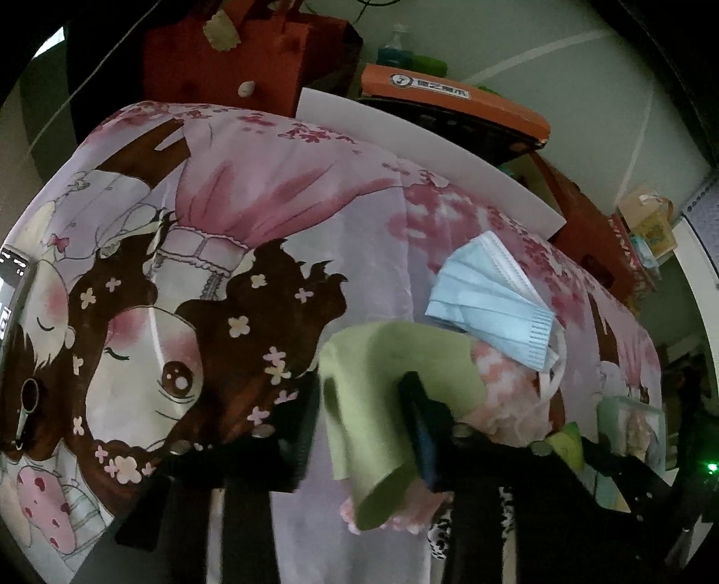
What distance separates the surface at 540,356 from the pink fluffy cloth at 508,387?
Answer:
23 millimetres
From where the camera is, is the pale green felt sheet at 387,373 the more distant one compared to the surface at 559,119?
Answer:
No
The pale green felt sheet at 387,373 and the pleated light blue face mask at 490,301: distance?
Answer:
78 millimetres
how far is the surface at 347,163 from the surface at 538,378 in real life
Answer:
238 millimetres
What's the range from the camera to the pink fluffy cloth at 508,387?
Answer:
119 millimetres
